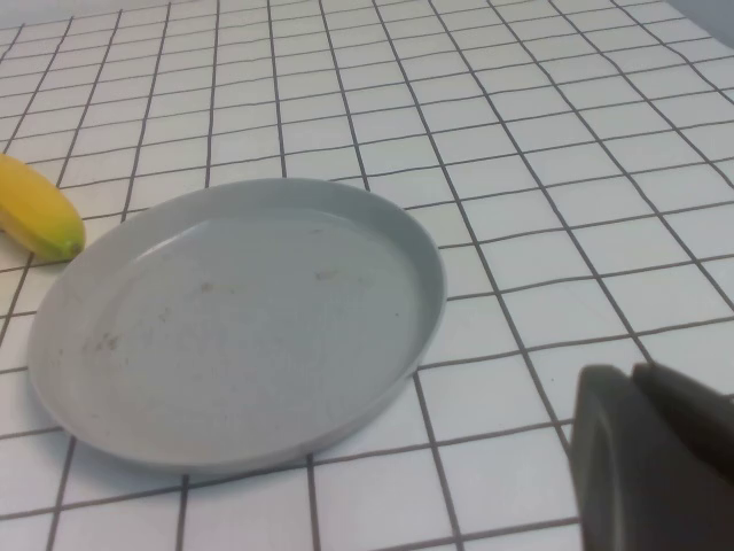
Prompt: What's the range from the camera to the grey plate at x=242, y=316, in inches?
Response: 13.5 inches

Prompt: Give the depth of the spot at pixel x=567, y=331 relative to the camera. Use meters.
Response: 0.320 meters

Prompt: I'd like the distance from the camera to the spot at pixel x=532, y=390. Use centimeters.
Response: 29.6 centimeters

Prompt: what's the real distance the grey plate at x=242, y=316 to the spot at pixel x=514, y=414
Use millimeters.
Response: 139 millimeters

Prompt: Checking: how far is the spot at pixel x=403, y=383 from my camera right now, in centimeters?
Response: 29.0 centimeters

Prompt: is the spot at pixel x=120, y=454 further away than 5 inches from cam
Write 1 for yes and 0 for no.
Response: 1

